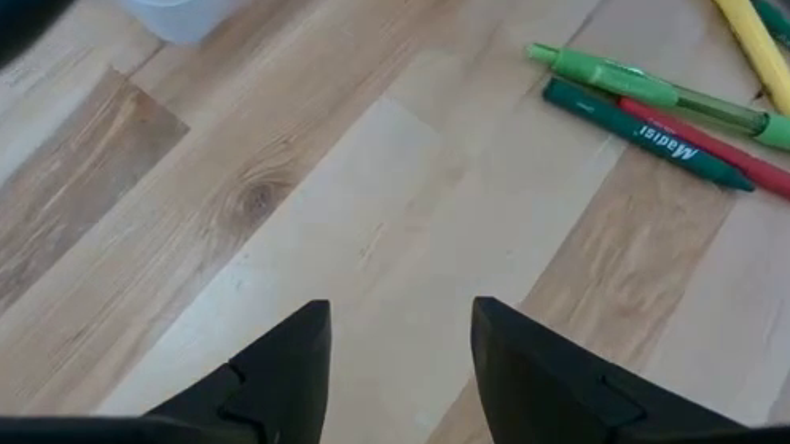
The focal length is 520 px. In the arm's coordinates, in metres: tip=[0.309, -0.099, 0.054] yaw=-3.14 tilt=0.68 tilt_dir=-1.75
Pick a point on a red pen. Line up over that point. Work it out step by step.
Red pen: at (779, 179)
Where the gripper would land: (361, 352)
Offset right in the picture ≈ 0.163 m
Offset up in the picture ≈ 0.067 m
Picture right, in the arm's axes = (cos(yaw), sin(yaw)) = (cos(-3.14), sin(-3.14)) = (-1.000, -0.002)
Picture up, in the arm's axes = (-sin(yaw), cos(yaw)) = (0.002, -1.000)
Move = offset right * picture right + offset up * picture up = 0.163 * (-1.000, -0.002) + 0.067 * (0.002, -1.000) = (-0.163, -0.067) m
New position = tip + move = (0.309, -0.099) + (-0.163, -0.067) = (0.146, -0.166) m
Distance to move = sqrt((-0.163)^2 + (-0.067)^2) = 0.176 m
Already lined up (within 0.02 m)? 0.176 >= 0.02, so no
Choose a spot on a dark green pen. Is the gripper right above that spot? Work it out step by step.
Dark green pen: at (642, 134)
Where the gripper would land: (361, 352)
Offset right in the picture ≈ 0.109 m
Offset up in the picture ≈ 0.083 m
Picture right, in the arm's axes = (cos(yaw), sin(yaw)) = (cos(-3.14), sin(-3.14)) = (-1.000, -0.002)
Picture up, in the arm's axes = (-sin(yaw), cos(yaw)) = (0.002, -1.000)
Move = offset right * picture right + offset up * picture up = 0.109 * (-1.000, -0.002) + 0.083 * (0.002, -1.000) = (-0.109, -0.083) m
New position = tip + move = (0.309, -0.099) + (-0.109, -0.083) = (0.200, -0.182) m
Distance to move = sqrt((-0.109)^2 + (-0.083)^2) = 0.137 m
Lined up (within 0.02 m)? 0.137 >= 0.02, so no
